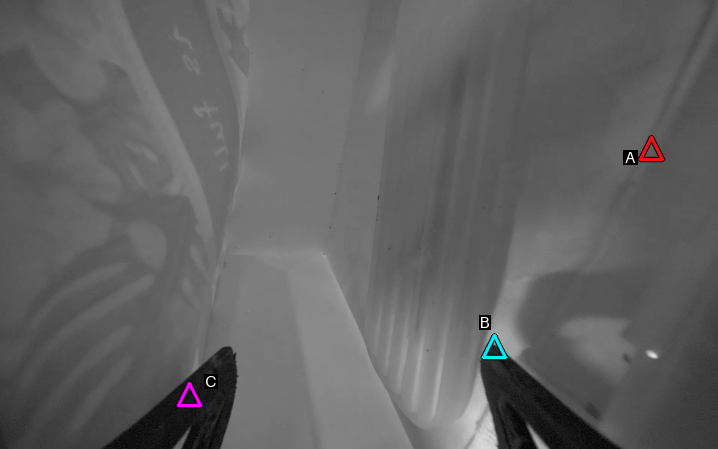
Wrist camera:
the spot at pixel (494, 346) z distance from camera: 92 millimetres.
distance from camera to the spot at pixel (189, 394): 74 millimetres.
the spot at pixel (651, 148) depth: 73 millimetres.
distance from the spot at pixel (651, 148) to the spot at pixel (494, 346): 74 millimetres.
